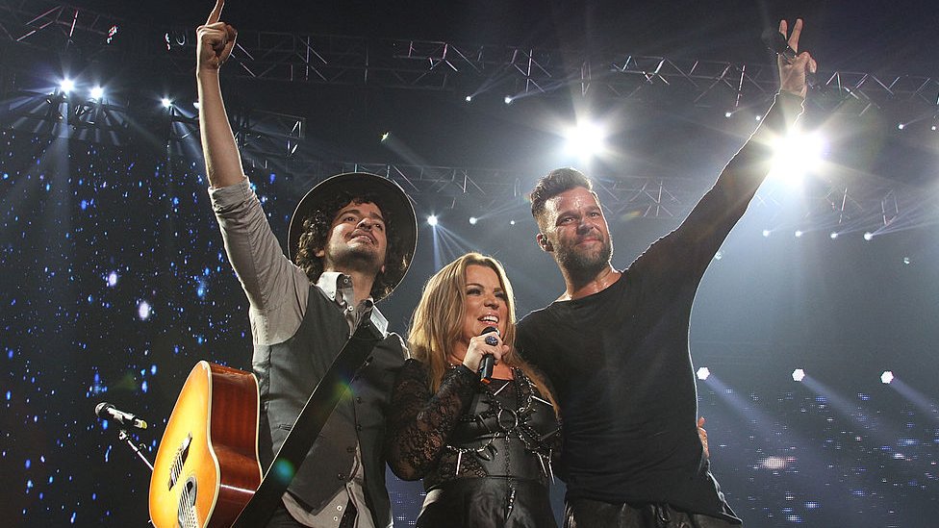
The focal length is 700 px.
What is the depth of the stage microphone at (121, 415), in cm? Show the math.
Opposite edges: (95, 406), (147, 428)
Physical span across the view ≈ 26.8 cm
Span in the image = √((147 - 95)² + (428 - 406)²) = 56 px
Depth = focal length × physical span / span in the image = 700 × 26.8 / 56 = 335.0 cm
